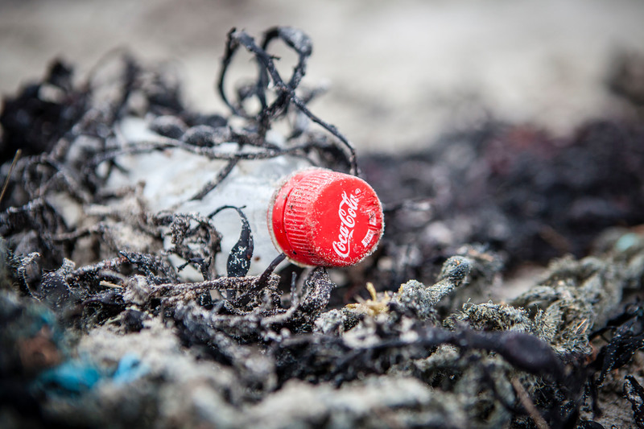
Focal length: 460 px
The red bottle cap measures 3 centimeters across.
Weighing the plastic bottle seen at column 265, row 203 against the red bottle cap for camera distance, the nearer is the red bottle cap.
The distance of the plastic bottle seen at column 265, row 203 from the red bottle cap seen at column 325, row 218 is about 3 centimeters.
